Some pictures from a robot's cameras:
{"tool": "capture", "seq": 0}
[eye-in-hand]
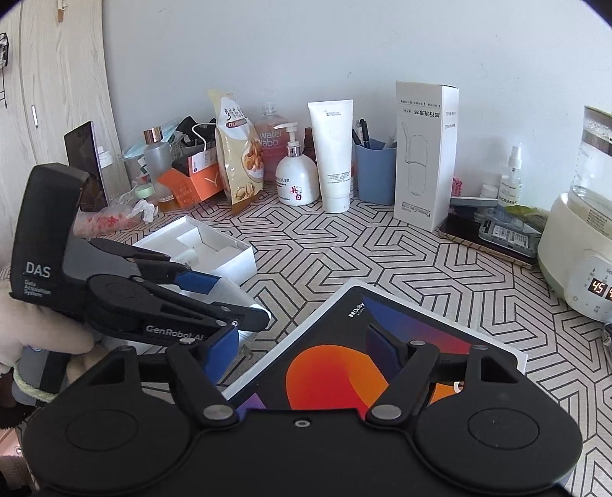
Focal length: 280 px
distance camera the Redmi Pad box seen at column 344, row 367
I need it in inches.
7.3

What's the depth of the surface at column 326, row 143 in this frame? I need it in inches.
15.8

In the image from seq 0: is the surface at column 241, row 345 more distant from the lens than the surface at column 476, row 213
no

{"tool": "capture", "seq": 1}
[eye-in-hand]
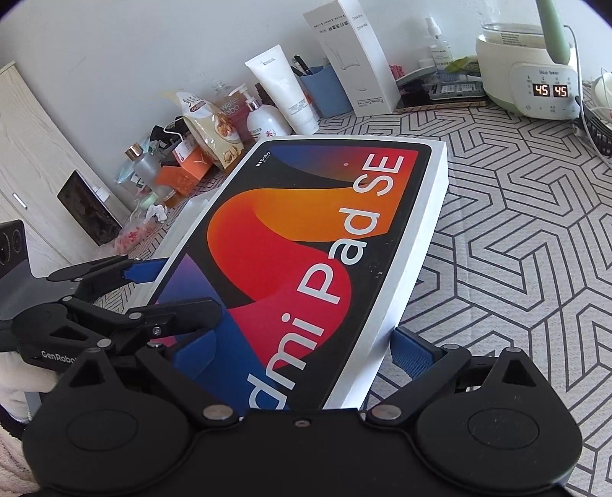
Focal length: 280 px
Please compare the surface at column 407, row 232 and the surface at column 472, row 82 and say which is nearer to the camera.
surface at column 407, row 232

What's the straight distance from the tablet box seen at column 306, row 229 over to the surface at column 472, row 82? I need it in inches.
16.7

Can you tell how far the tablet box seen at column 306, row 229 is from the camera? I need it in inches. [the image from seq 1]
6.3

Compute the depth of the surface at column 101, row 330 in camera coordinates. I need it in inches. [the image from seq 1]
4.7

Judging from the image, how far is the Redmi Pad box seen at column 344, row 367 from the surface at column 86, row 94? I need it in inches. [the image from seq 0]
50.6

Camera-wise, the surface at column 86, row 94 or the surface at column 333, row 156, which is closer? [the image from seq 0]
surface at column 333, row 156

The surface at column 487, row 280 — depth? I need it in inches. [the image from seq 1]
7.2

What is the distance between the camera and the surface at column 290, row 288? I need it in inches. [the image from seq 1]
5.6

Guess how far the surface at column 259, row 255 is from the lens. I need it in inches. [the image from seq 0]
15.2

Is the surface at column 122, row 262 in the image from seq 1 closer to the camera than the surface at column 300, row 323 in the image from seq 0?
yes

